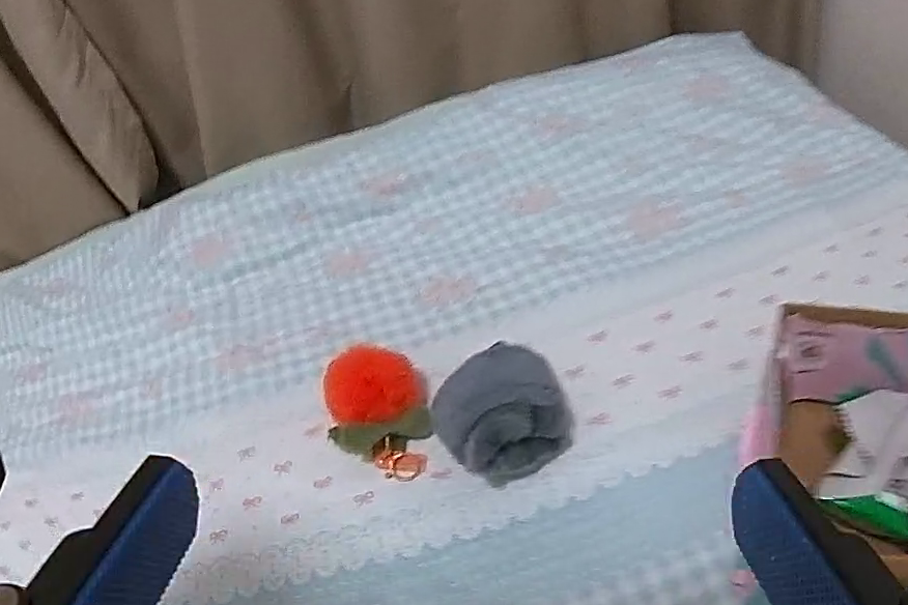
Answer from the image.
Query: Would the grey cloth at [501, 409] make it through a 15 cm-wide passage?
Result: yes
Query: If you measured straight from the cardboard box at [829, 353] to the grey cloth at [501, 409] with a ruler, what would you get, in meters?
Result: approximately 0.22 m
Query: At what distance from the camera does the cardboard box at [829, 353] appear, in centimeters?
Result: approximately 37 cm
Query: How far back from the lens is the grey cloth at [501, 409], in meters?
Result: approximately 0.41 m
